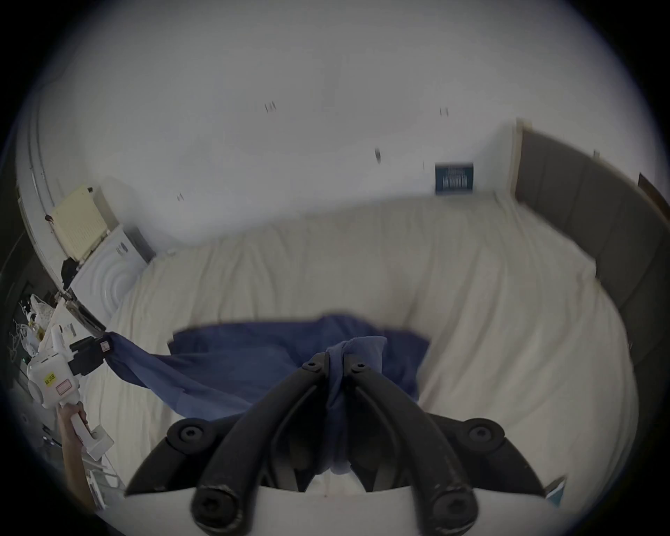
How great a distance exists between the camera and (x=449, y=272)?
389 mm

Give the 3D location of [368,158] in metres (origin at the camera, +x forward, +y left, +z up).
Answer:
(0.662, -0.125, 0.409)

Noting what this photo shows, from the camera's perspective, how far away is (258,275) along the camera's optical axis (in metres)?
0.534

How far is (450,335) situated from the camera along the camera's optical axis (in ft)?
0.949

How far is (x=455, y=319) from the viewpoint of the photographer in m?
0.307

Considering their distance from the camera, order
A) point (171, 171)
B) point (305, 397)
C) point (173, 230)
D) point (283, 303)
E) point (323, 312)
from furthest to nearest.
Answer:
point (173, 230) > point (171, 171) > point (283, 303) > point (323, 312) > point (305, 397)

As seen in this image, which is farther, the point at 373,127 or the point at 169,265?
the point at 169,265

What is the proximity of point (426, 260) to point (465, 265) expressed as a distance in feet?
0.312

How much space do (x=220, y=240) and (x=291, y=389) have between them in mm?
902

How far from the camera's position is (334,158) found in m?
0.673

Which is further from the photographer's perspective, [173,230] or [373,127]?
[173,230]

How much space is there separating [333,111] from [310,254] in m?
0.511

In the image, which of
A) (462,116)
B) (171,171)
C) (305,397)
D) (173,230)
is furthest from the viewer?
(173,230)

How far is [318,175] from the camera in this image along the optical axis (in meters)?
0.722

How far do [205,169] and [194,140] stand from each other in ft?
0.494

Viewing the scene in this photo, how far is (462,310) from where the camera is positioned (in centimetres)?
31.6

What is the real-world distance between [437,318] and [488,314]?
0.338 feet

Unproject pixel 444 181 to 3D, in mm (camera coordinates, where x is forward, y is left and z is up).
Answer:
(676, -445, 353)

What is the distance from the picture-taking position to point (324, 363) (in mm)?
96

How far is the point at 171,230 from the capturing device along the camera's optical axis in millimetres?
946

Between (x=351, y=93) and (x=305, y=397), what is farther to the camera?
(x=351, y=93)

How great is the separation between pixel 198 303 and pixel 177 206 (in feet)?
2.347

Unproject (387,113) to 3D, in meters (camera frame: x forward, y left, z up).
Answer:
(0.539, -0.184, 0.537)
